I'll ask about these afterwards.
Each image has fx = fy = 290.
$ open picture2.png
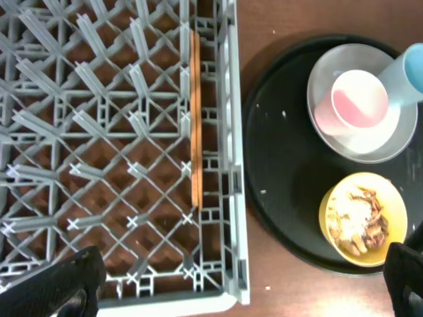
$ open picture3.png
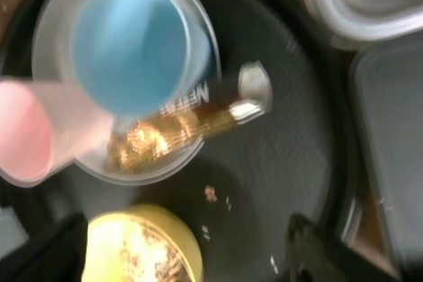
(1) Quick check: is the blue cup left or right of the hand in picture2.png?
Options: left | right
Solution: right
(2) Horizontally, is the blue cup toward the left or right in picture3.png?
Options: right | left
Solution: left
